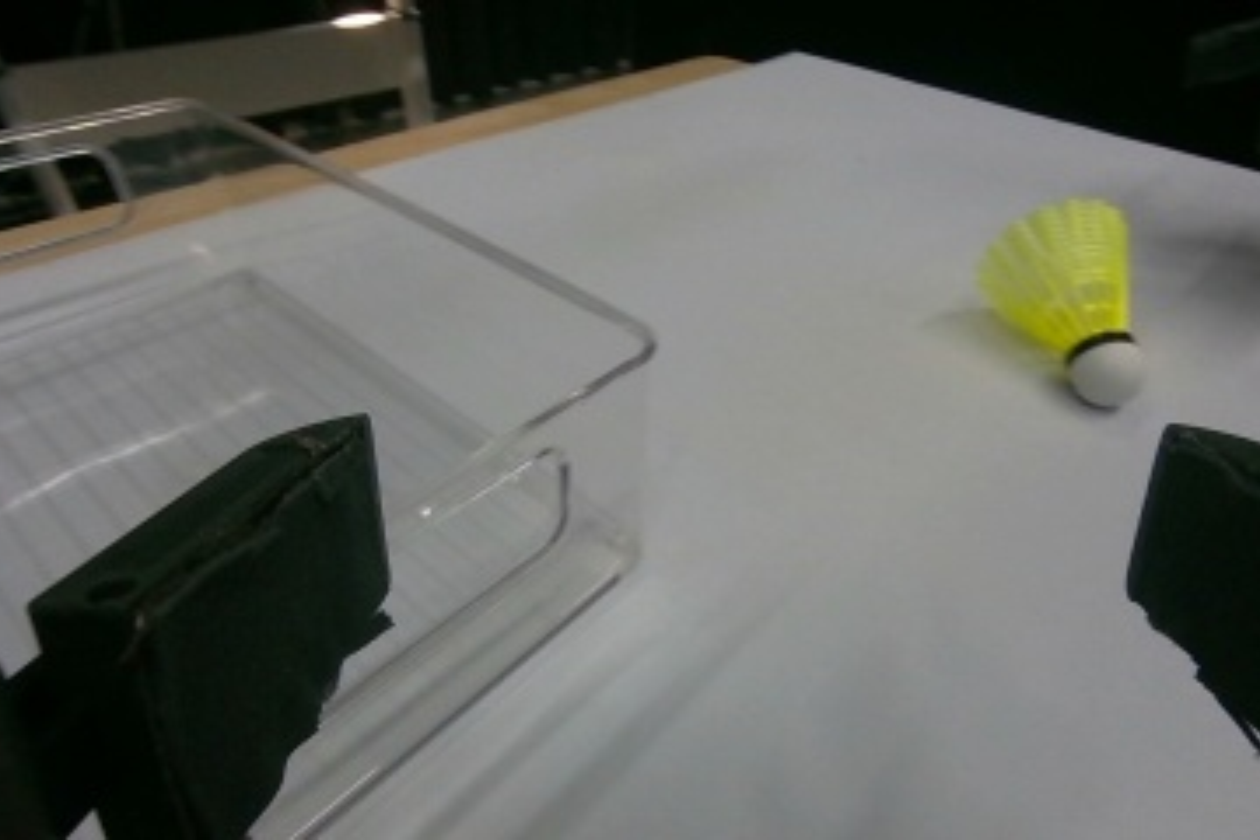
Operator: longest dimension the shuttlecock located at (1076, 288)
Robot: About 3.0 in
